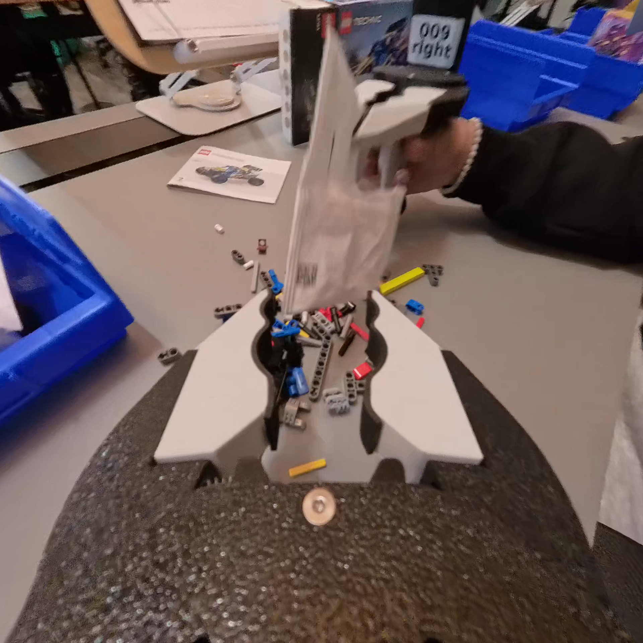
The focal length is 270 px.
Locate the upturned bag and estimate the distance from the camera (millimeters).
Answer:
[334, 226], 137 millimeters

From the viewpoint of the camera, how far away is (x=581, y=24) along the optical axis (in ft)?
3.52

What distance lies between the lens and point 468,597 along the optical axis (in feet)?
0.13

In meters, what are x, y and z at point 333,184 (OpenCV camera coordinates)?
(0.006, -0.067, 0.133)

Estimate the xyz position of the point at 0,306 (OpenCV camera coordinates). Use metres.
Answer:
(-0.198, -0.009, 0.167)

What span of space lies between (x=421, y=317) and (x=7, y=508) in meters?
0.30

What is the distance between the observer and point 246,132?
43.2 cm

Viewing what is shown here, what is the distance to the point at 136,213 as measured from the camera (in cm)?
30.1

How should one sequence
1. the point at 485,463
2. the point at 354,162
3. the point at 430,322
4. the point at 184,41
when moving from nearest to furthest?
the point at 485,463
the point at 354,162
the point at 430,322
the point at 184,41

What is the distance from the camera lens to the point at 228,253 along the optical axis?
0.28 metres

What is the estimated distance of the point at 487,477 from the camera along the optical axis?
2.30 inches

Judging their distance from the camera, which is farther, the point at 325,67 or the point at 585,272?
the point at 585,272

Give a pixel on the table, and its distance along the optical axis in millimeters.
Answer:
(139,243), 275 millimeters

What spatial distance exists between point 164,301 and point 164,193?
0.17 metres

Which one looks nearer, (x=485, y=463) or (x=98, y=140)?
(x=485, y=463)

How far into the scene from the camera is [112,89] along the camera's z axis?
7.316 ft

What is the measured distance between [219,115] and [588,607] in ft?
1.99

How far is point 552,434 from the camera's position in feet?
0.64

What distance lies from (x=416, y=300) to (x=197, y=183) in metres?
0.30
